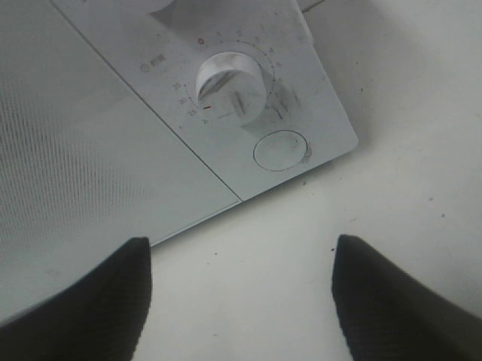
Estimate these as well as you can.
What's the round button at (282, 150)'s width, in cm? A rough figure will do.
About 4 centimetres.
